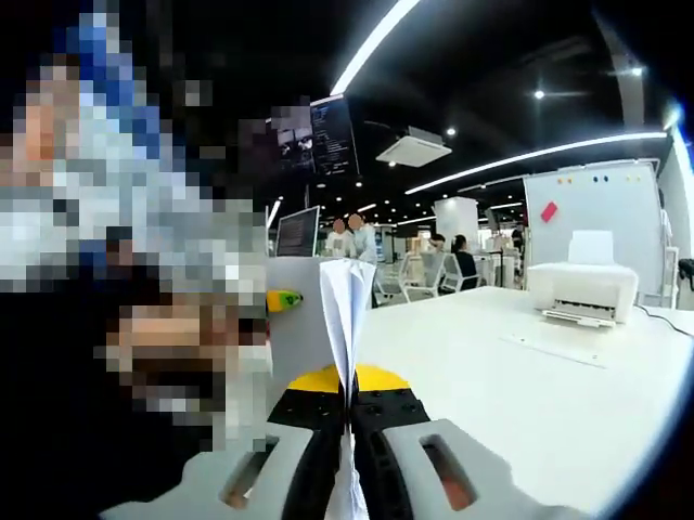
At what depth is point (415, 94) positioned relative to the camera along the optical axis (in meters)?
2.109

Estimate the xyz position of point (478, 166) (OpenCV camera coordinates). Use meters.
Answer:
(2.555, -1.905, 3.633)

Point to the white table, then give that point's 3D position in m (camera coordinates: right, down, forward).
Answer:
(510, 401), at (0.226, 0.192, 0.213)

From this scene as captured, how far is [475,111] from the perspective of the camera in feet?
7.173

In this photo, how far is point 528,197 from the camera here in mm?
934

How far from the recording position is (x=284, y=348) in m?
0.271

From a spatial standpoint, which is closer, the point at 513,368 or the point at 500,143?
the point at 513,368

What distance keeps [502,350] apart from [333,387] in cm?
45.3

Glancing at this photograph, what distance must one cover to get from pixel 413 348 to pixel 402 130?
3084mm

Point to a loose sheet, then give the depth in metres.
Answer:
(344, 308), 0.098 metres

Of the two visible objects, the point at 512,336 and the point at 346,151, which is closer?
the point at 512,336

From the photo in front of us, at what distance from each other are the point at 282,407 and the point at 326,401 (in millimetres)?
17

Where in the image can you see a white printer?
(580, 294)

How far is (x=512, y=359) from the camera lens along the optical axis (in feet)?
1.062

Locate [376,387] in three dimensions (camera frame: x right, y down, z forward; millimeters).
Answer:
(11, 49, 81)

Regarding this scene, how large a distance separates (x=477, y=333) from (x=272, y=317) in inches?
18.82

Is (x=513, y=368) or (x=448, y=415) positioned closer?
(x=448, y=415)

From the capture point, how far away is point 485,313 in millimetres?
627

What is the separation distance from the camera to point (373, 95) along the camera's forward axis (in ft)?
7.205

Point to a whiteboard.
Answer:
(595, 222)

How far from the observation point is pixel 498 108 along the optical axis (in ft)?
6.508
